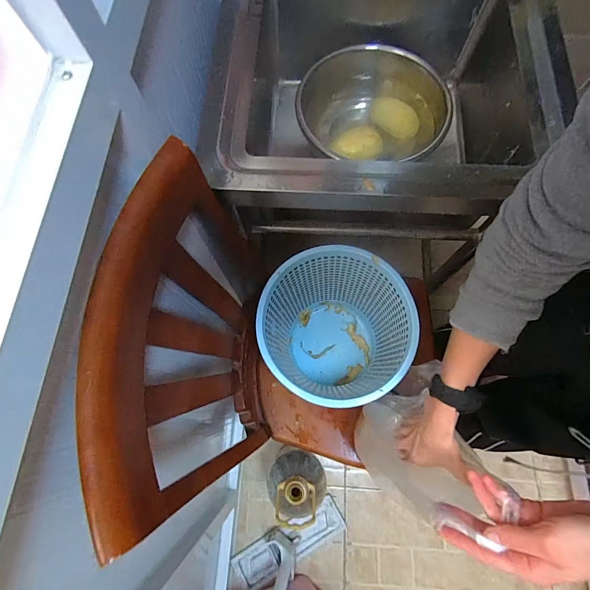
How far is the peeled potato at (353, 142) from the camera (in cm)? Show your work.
Edges: (330, 144), (382, 143)
Actual size ≈ 11.4 cm
Size in the image = √((382 − 330)² + (144 − 143)²) = 52 px
Focal length ≈ 330 px
Depth = focal length × actual size ÷ size in the image = 330 × 11.4 ÷ 52 = 72.3 cm
